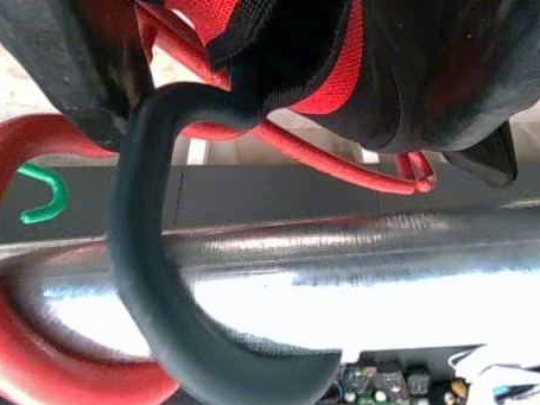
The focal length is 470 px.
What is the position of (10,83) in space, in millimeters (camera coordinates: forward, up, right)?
(1057, 271, -592)

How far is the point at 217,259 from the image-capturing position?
0.232 ft

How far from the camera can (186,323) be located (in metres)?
0.07

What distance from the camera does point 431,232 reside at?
0.08 meters

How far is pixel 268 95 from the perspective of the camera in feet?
0.31

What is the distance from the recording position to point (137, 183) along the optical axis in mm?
67

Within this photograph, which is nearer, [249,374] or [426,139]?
[249,374]

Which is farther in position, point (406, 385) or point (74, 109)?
point (406, 385)

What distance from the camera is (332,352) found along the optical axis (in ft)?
0.26

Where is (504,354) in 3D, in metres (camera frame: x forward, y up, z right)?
(0.762, -0.242, 0.375)

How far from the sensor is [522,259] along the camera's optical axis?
7.6cm

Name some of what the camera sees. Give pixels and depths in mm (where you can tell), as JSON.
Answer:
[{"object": "black hook", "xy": [188, 324], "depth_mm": 66}, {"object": "rail", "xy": [425, 277], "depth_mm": 77}, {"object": "green hanger", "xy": [59, 197]}]

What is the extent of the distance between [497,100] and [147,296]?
0.200 ft

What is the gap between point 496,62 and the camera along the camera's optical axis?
6.8cm

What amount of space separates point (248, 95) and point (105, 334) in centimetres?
4.9

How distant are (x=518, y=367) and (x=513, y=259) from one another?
0.84m

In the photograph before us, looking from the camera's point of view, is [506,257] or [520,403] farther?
[520,403]
